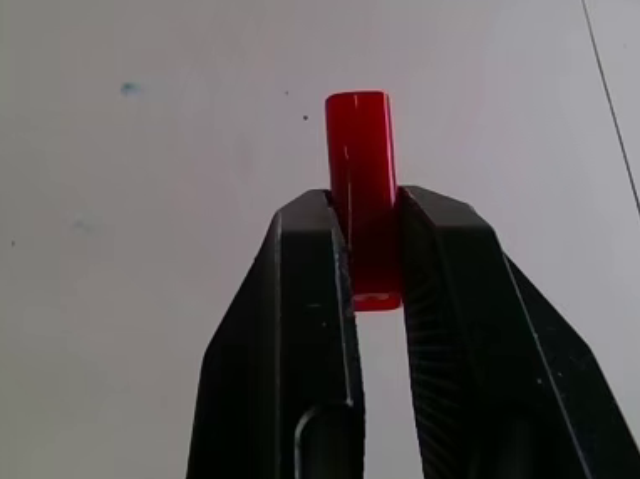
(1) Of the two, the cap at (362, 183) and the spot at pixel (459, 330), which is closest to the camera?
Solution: The spot at pixel (459, 330) is closest.
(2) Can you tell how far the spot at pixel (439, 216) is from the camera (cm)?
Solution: Close to 8.3 cm.
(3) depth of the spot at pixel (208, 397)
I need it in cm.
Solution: I'd estimate 6.4 cm.
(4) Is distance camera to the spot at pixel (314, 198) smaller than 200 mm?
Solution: yep
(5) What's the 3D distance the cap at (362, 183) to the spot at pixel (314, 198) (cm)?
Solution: Roughly 0.8 cm.
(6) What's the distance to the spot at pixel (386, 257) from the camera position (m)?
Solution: 0.096 m from the camera.
